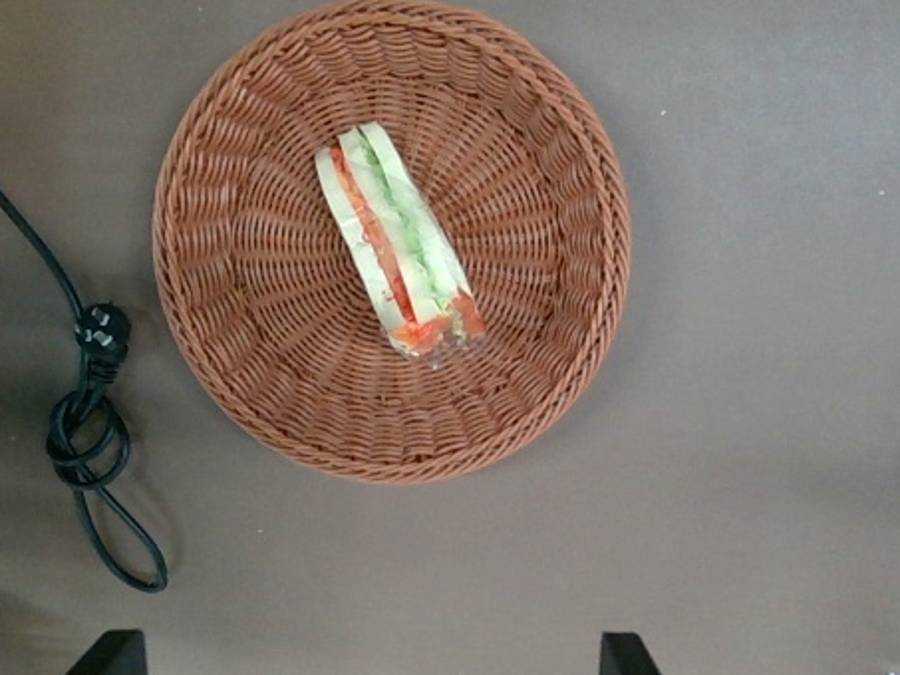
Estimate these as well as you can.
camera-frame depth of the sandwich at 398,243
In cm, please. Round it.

43 centimetres

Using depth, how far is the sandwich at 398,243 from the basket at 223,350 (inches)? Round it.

6 inches

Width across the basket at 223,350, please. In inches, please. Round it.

12 inches

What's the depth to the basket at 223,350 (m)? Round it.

0.51 metres

